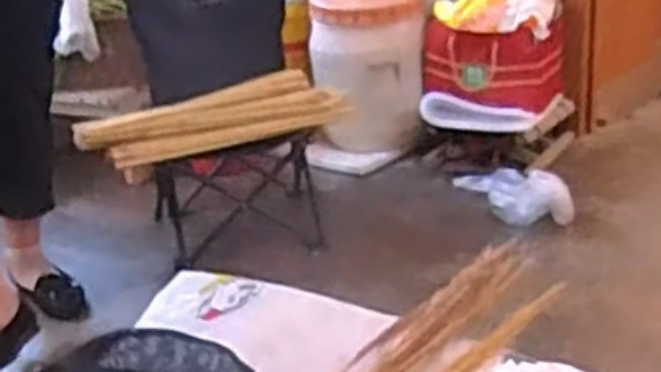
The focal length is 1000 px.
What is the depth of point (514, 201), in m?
1.870
